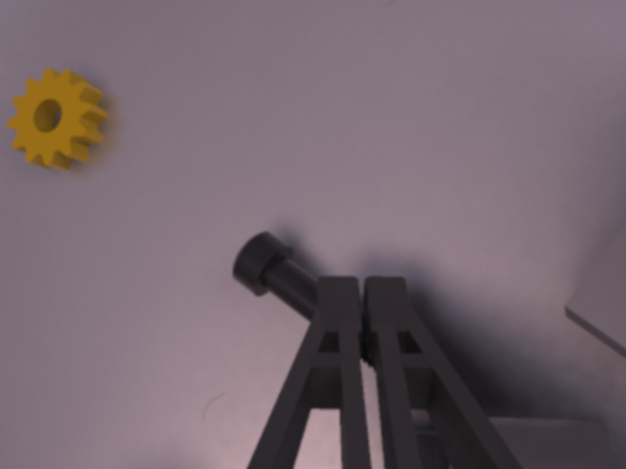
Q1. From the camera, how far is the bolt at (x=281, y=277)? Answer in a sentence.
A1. From the lens, the bolt at (x=281, y=277) is about 14.2cm away.

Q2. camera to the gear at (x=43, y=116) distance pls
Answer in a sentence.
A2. Measured from the camera, the gear at (x=43, y=116) is 17.5cm away.

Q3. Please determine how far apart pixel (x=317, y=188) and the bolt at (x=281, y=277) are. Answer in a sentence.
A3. The actual distance between pixel (x=317, y=188) and the bolt at (x=281, y=277) is close to 2.2cm.

